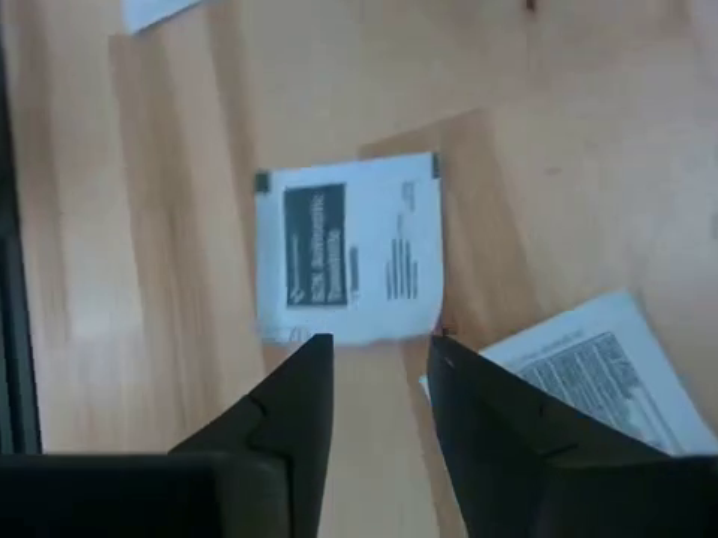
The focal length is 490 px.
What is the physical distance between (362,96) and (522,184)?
0.052 meters

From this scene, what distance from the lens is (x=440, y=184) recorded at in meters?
0.134

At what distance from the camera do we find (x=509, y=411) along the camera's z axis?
0.234 feet

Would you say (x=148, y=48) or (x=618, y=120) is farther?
(x=148, y=48)

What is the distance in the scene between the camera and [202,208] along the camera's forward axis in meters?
0.155

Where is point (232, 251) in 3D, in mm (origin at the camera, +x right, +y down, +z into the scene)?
(-39, -5, 150)

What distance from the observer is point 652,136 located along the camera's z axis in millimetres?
120

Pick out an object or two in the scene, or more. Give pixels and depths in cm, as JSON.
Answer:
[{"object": "square packet", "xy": [350, 248], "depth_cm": 13.8}]

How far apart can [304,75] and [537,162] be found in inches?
2.90

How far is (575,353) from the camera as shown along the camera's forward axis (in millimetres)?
120

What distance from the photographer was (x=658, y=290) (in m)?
0.117

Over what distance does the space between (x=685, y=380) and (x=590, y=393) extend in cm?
2.1

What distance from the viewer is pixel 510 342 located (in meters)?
0.124

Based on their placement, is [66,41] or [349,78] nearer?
[349,78]

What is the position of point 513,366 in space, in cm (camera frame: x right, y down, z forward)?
(3.9, 2.5, 12.3)

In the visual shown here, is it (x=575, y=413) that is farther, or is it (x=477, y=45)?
(x=477, y=45)

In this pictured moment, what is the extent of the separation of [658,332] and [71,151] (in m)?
0.193

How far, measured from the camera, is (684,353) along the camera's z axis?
4.51 inches
